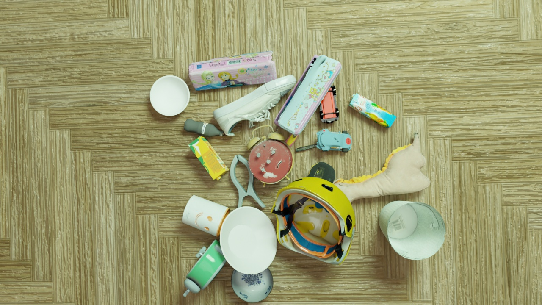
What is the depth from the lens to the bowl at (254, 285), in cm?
105.5
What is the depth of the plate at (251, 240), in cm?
102.5
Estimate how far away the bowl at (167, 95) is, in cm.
107.6
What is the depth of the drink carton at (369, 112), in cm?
103.6
